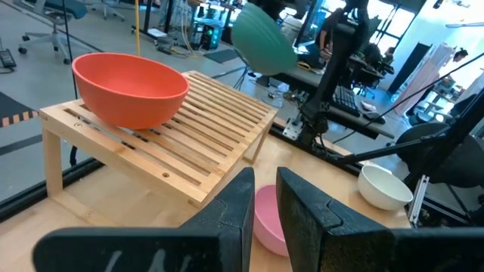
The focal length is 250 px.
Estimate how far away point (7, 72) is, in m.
2.195
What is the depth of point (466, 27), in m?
3.891
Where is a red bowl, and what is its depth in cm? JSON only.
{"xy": [134, 87], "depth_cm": 39.8}
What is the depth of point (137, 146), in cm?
32.3
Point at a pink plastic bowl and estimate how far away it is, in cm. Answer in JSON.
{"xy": [276, 241], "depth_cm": 40.1}
